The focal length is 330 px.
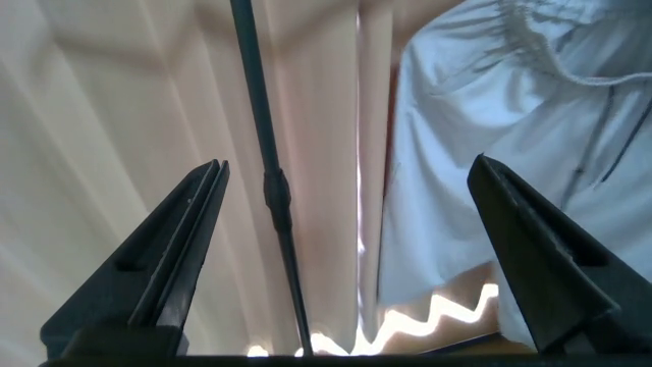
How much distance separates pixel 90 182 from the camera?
1.866 feet

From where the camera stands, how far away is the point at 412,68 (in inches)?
21.16

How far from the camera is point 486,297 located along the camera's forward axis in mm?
1196

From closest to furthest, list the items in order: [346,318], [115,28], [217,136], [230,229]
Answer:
[115,28]
[217,136]
[230,229]
[346,318]

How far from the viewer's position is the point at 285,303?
0.939 metres

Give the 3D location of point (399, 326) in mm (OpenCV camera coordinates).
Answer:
(256, 480, 1140)

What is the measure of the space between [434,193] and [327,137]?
231mm

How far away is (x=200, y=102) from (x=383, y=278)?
0.612 meters

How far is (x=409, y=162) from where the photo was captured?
630mm

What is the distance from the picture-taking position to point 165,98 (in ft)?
1.744

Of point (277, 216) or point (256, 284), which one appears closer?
point (277, 216)

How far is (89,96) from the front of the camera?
0.470 metres

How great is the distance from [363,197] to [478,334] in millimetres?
736

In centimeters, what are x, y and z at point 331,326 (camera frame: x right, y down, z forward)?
(2.2, 46.0, 109.4)

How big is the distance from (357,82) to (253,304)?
0.696 m

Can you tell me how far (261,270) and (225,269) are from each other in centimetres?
8.7

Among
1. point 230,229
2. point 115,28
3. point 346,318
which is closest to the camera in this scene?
point 115,28

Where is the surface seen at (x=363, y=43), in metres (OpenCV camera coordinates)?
(0.061, -0.226, 0.527)

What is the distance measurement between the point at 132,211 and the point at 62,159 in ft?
0.452

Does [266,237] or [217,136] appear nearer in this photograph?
[217,136]

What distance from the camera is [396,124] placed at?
1.953 ft

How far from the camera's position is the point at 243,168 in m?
0.629

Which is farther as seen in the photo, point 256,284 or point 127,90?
point 256,284
